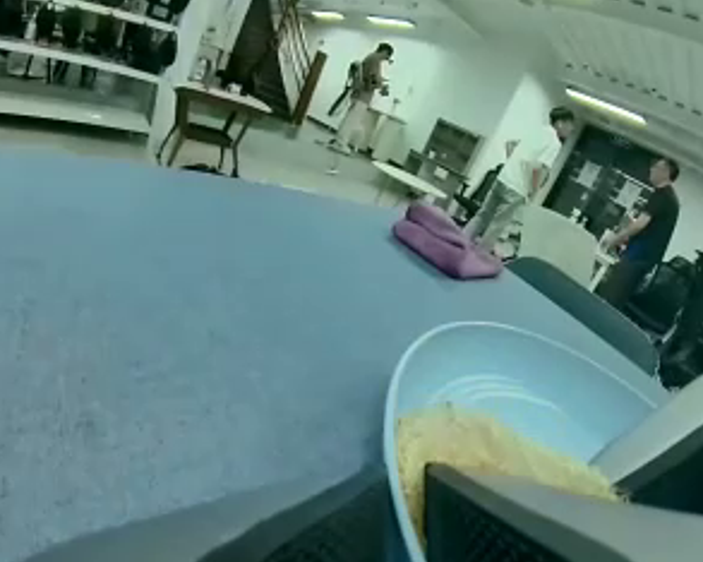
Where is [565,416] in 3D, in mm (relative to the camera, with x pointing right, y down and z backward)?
(135, 88, -199)

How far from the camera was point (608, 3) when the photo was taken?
6.877ft

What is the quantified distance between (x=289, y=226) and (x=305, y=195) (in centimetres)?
12.0

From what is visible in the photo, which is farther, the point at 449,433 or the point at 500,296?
the point at 500,296

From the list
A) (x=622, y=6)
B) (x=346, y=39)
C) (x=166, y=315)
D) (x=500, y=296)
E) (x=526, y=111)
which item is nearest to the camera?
(x=166, y=315)

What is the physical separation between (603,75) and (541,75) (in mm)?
769

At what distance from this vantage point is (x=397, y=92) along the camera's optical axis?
4.61m

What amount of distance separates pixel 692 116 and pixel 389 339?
4797mm

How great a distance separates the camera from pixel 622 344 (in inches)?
16.16

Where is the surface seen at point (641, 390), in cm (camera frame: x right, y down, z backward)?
(31.9, 12.3, -31.8)

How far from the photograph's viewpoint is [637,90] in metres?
3.15

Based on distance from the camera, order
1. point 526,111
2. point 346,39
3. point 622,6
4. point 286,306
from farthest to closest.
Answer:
1. point 346,39
2. point 526,111
3. point 622,6
4. point 286,306

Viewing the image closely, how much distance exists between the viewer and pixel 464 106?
4086 mm

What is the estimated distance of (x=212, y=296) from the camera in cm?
20.3

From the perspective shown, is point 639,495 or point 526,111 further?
point 526,111

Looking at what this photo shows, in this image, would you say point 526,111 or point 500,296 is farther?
point 526,111

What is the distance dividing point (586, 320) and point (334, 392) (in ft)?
1.45

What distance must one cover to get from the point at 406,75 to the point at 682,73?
3304mm

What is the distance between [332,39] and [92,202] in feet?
19.97

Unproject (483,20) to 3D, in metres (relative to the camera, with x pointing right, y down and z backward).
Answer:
(1.525, -3.200, -3.679)

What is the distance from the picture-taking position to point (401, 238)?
16.87 inches

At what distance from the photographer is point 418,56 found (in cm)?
435.8

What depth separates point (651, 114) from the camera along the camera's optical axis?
3.08 metres
